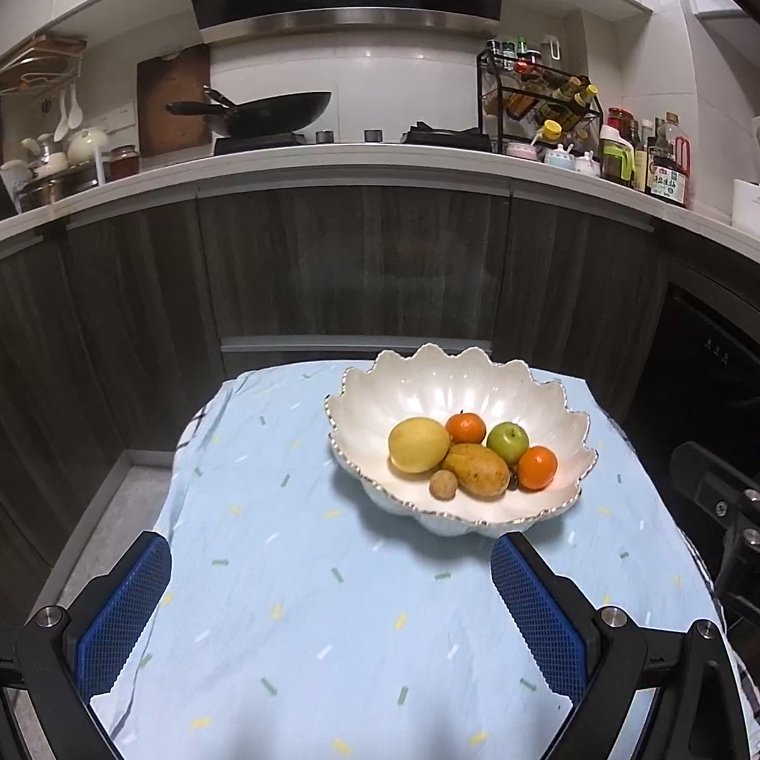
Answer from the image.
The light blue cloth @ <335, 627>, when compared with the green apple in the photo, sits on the left.
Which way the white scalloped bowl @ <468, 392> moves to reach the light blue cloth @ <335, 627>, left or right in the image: left.
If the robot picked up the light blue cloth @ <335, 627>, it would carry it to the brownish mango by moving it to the right in the frame.
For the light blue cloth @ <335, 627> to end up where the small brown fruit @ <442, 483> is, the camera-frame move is 10.3 cm to the right, 10.0 cm up and 8.7 cm forward.
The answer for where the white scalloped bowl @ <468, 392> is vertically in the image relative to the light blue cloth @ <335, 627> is up.
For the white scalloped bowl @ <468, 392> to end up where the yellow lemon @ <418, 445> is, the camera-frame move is 9.2 cm to the left, 6.2 cm down and 10.9 cm back.
